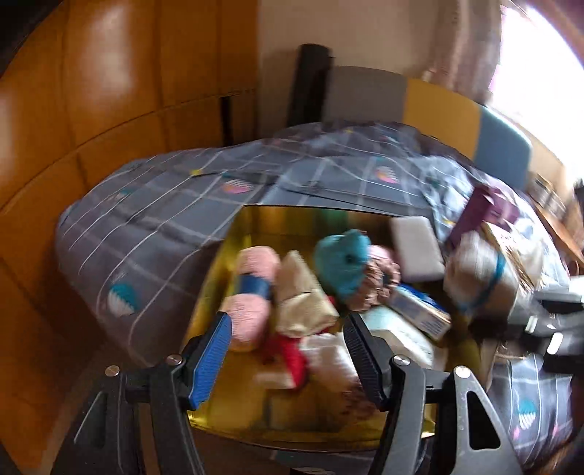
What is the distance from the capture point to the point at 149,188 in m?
0.47

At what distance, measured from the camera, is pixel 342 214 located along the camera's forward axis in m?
0.30

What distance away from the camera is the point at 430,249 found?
24.1cm

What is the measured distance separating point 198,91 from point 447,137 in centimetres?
113.4

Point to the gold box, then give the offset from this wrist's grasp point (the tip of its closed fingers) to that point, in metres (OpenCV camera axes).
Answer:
(252, 227), offset (-0.051, -0.076, 0.199)

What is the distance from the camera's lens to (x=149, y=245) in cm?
31.9

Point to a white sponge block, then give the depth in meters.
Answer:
(416, 247), 0.248 meters

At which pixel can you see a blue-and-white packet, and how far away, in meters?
(420, 311), 0.192 meters

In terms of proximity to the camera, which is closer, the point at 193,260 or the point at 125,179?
the point at 193,260

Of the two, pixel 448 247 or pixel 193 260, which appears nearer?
pixel 193 260

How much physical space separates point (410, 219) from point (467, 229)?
14.4 cm

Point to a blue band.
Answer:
(252, 289)

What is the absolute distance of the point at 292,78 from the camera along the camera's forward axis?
40.80 inches

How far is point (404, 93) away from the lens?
70.7 centimetres

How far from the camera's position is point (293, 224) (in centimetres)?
32.3

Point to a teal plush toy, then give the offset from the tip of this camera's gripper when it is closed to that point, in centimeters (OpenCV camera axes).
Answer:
[343,259], offset (6.0, -2.9, 10.2)

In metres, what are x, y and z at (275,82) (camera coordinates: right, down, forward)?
(-0.068, -1.068, 1.085)

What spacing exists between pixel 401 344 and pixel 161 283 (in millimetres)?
288

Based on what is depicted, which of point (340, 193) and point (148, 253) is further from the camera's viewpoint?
point (340, 193)

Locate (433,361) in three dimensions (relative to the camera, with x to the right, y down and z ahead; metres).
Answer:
(0.141, 0.103, 0.165)

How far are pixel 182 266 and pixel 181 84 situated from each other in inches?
33.58

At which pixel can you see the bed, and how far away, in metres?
[329, 172], 0.478 metres

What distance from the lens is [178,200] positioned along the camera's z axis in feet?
1.39
